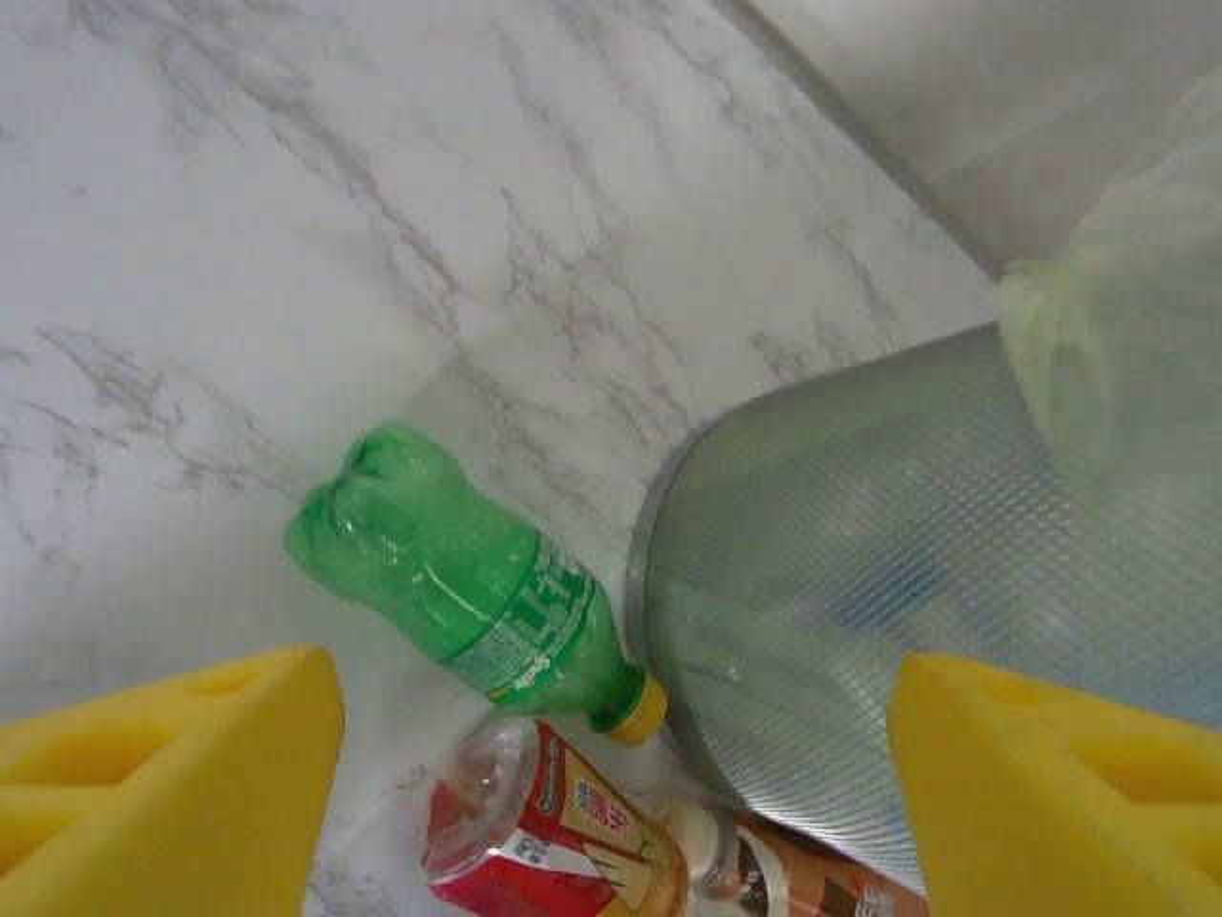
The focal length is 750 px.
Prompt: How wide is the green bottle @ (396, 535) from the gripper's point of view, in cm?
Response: 5.6cm or so.

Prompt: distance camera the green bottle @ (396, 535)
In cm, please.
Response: Maybe 24.4cm.

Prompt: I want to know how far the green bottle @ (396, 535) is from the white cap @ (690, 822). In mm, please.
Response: Around 188mm.

